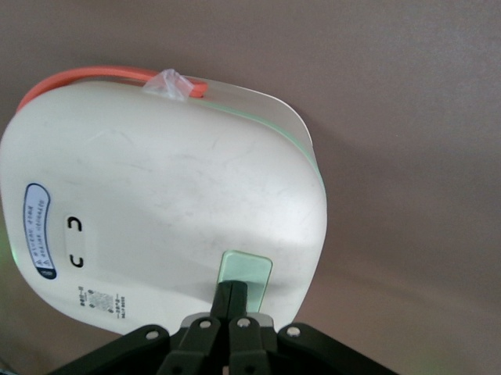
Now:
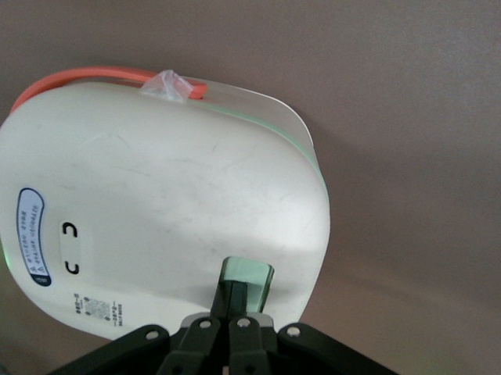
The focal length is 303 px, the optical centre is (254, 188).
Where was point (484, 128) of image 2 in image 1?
[480, 126]
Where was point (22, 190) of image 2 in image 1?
[29, 185]
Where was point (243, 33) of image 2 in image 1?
[243, 33]
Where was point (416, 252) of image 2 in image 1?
[414, 249]
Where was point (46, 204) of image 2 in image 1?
[52, 199]
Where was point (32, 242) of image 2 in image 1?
[38, 236]
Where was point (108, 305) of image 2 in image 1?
[111, 298]
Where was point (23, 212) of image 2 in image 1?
[30, 207]
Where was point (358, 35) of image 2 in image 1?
[357, 35]
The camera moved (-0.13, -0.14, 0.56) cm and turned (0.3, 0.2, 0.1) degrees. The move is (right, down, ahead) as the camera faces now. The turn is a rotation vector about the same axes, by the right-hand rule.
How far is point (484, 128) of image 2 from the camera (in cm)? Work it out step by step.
Match in image 1: (480, 126)
Lens distortion: small
Corrected for the turn = (480, 126) rotated by (-0.3, -0.2, -0.1) degrees = (478, 127)
Disparity in x = 478 - 484 = -6 px, too small to triangulate
Depth ≈ 27.5 cm
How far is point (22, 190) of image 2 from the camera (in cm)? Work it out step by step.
Match in image 1: (29, 185)
Lens distortion: small
Corrected for the turn = (29, 185) rotated by (-0.3, -0.2, -0.1) degrees = (27, 187)
Disparity in x = 27 - 22 = 5 px, too small to triangulate
Depth ≈ 14.7 cm
